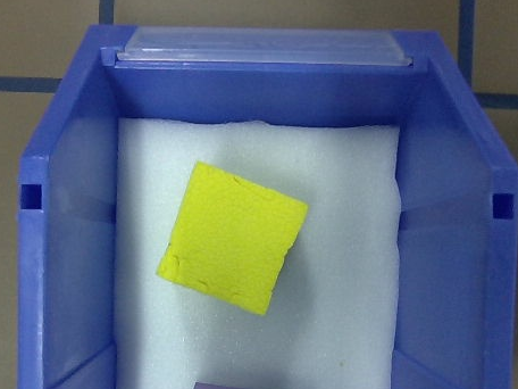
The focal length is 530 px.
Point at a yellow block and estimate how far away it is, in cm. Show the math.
Location: (237, 225)
Edges: (210, 294), (253, 183)
Span in the image = sqrt((253 - 210)**2 + (294 - 183)**2) = 119 px
True span ~ 5.9 cm
Depth = focal length * true span / span in the image = 530 * 5.9 / 119 = 26.3 cm
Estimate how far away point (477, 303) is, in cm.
22.1
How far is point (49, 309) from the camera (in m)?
0.224
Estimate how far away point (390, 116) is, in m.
0.311
